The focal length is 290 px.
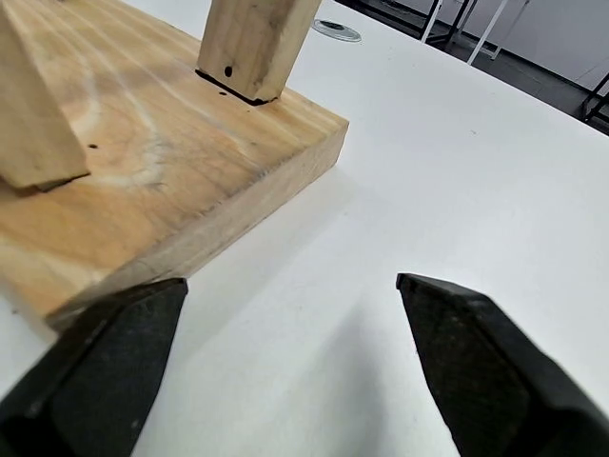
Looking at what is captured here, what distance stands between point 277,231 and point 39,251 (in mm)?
88

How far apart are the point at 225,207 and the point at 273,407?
72 mm

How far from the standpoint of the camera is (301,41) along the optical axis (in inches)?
6.08

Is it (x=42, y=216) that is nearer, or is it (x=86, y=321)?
(x=86, y=321)

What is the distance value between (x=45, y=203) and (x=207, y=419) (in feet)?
0.277

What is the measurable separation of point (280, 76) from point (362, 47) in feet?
0.852

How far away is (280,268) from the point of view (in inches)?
5.05

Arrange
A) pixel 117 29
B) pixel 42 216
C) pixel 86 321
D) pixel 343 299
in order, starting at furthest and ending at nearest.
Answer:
1. pixel 117 29
2. pixel 343 299
3. pixel 42 216
4. pixel 86 321

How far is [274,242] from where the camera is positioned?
137mm

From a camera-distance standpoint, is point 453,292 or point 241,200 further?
point 241,200

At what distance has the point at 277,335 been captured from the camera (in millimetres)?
110

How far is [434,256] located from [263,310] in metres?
0.098

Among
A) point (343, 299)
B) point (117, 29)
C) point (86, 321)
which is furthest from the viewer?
point (117, 29)

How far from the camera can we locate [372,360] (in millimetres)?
111

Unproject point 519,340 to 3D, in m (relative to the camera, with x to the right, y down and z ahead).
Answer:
(0.043, 0.018, 0.057)

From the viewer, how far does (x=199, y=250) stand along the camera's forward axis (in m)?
0.111

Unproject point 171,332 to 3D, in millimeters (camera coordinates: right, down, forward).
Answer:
(-38, 24, 85)

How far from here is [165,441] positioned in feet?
0.279

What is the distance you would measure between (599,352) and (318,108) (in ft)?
0.635

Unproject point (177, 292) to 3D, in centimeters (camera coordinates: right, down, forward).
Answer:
(-4.0, 1.3, 9.4)

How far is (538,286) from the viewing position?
157mm

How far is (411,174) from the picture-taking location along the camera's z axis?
199 mm

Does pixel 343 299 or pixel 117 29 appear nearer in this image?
pixel 343 299
